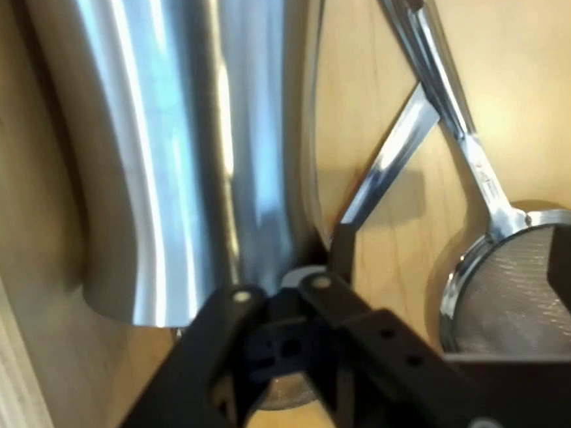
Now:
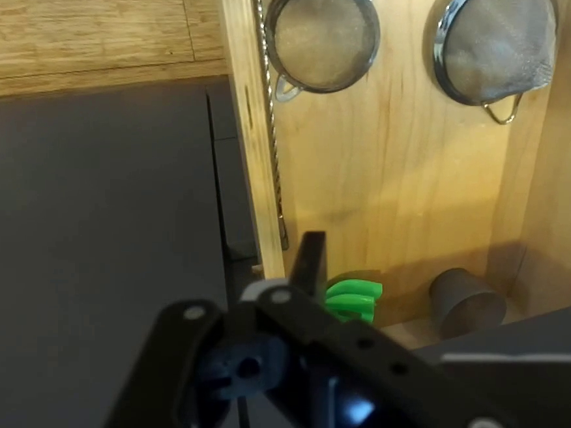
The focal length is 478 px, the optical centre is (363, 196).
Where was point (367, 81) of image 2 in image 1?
hidden
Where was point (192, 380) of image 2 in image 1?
on the gripper
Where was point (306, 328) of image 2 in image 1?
on the gripper
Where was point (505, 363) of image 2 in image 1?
on the gripper
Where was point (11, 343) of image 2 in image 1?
out of view
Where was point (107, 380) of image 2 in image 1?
out of view
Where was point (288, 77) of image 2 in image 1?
hidden
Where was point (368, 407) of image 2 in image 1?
on the gripper
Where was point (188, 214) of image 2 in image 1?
out of view
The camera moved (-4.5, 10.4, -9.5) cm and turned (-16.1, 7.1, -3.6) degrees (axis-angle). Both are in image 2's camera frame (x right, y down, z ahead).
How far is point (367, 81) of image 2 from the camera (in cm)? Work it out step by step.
Same point in image 1: hidden, so can't triangulate
Depth ≈ 34.4 cm
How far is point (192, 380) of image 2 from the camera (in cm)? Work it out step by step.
Same point in image 1: it moves with the camera, so can't triangulate
Depth ≈ 8.7 cm
